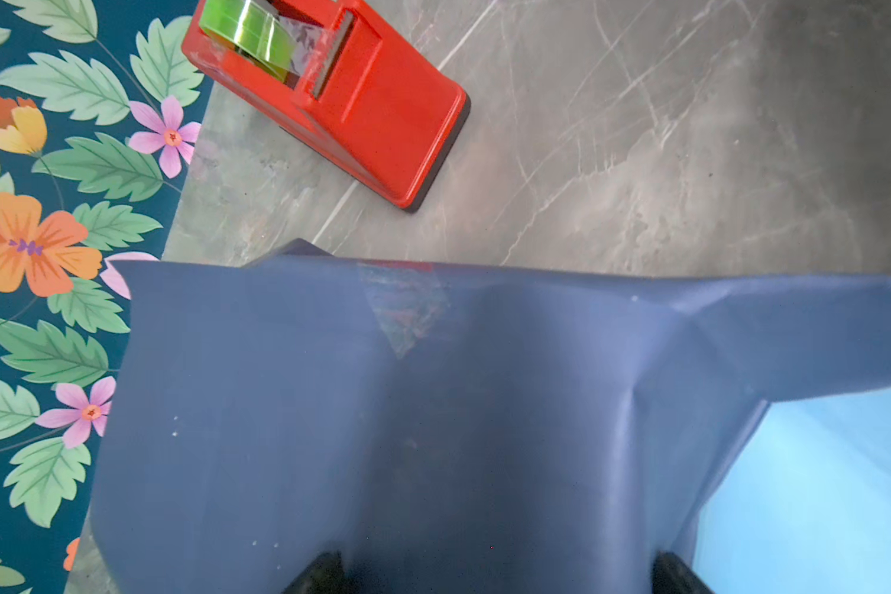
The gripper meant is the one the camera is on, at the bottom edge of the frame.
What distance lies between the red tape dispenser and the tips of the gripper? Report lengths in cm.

16.9 centimeters

